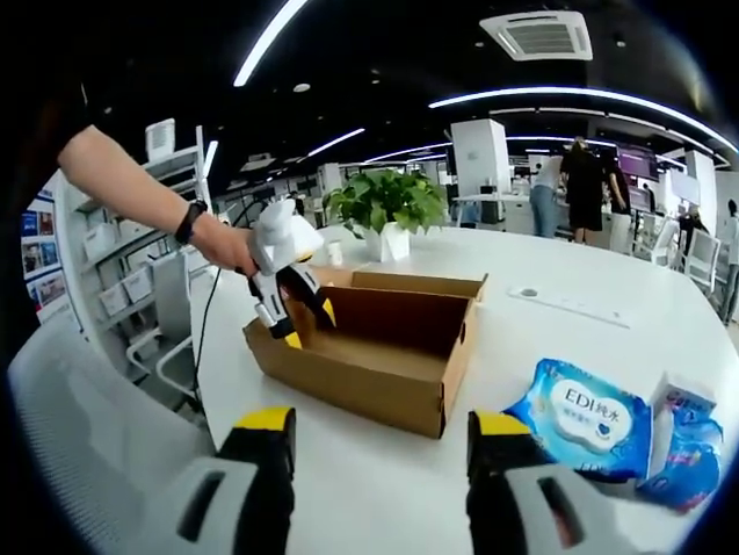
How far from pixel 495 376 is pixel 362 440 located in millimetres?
184

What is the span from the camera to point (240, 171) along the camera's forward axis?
16.792 ft

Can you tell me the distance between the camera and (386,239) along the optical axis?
0.75 metres

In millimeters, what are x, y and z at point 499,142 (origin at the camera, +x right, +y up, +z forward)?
(2929, 3218, 4467)

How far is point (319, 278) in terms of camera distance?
0.47m

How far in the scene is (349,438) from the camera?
224 millimetres

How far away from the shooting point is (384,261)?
78.8cm

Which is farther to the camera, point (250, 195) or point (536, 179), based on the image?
point (250, 195)

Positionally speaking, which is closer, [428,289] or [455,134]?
[428,289]

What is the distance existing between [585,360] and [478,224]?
14.252 feet

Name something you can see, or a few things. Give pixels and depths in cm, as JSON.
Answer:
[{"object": "tabletop", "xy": [556, 336], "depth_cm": 30.1}]

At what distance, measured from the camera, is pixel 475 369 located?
288mm

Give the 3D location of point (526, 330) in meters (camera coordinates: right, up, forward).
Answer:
(0.258, -0.083, 0.337)

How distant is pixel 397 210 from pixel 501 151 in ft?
18.43

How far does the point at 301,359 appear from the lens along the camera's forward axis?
274 mm

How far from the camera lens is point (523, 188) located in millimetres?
4408

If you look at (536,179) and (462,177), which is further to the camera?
(462,177)

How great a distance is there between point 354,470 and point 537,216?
9.443ft
